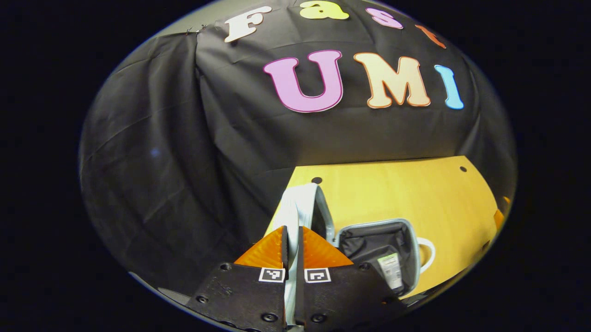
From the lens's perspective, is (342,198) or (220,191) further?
(220,191)

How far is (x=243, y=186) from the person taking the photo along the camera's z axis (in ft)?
2.85

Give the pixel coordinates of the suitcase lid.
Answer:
[308,205]

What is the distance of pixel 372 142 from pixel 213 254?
101.8 centimetres

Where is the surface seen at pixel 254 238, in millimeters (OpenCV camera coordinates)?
(-281, 544, 884)

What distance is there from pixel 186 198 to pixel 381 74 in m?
1.02

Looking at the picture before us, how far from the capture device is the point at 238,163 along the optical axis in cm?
80.8

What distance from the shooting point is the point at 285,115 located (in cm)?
62.2

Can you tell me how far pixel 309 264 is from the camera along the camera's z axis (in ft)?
0.25

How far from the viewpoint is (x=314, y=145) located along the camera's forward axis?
0.71 m

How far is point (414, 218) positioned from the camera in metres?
0.36

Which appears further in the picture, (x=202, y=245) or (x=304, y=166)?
(x=304, y=166)

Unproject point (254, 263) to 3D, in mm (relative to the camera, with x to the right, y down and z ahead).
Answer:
(-27, 70, 73)

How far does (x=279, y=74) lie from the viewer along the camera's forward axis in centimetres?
48.6

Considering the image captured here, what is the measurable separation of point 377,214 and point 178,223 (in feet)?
2.60

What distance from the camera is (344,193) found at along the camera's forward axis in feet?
1.88

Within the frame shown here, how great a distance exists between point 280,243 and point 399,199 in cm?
54.9

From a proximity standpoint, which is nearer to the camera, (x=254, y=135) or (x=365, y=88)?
(x=365, y=88)

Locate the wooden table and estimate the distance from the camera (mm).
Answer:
(415, 193), 446 mm
